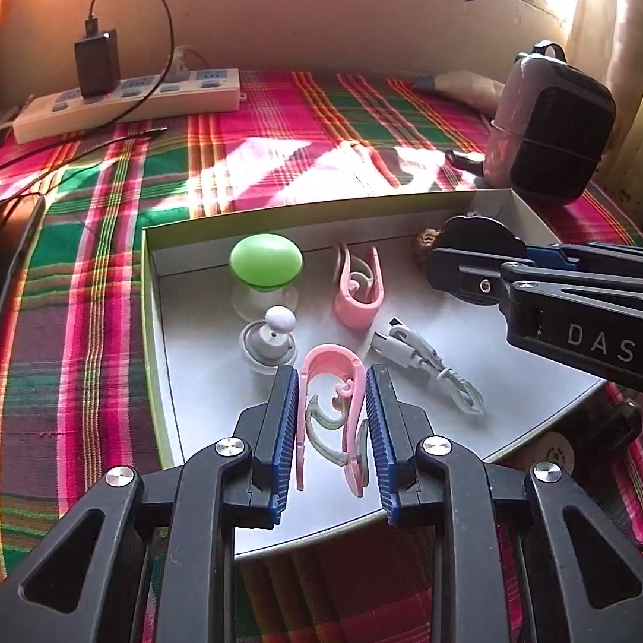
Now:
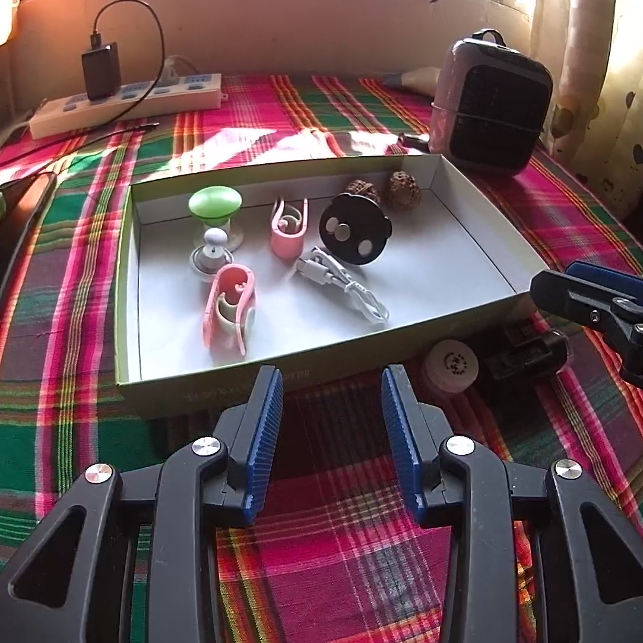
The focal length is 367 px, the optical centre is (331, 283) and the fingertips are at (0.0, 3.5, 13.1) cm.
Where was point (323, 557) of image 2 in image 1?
out of view
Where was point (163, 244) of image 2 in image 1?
[191, 309]
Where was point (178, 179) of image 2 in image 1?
[211, 219]
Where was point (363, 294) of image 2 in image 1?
[458, 382]
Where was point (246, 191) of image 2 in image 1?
[297, 235]
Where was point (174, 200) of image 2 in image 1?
[205, 248]
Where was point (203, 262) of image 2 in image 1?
[260, 349]
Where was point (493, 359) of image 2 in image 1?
[580, 443]
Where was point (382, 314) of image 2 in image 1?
[480, 406]
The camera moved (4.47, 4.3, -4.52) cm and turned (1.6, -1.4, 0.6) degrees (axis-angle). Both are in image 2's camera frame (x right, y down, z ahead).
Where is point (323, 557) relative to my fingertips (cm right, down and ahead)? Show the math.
Same point in image 1: out of view, so can't triangulate
Estimated depth: about 11.9 cm
Right of the camera: about -0.3 cm
Down from the camera: about 11.2 cm
From the fingertips = (right, down, depth) - fingertips = (-0.3, 11.2, 11.9) - (0.0, 3.5, 13.1) = (-0.3, 7.7, -1.2) cm
If I closed now, would that point be between the fingertips? no
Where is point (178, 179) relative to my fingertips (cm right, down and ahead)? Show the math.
Same point in image 1: (211, 219)
Lens distortion: too large to triangulate
Estimated depth: about 21.9 cm
Right of the camera: about -10.0 cm
Down from the camera: about -6.9 cm
From the fingertips = (right, down, depth) - fingertips = (-10.0, -6.9, 21.9) - (0.0, 3.5, 13.1) = (-10.0, -10.4, 8.8) cm
If I closed now, would that point be between the fingertips? no
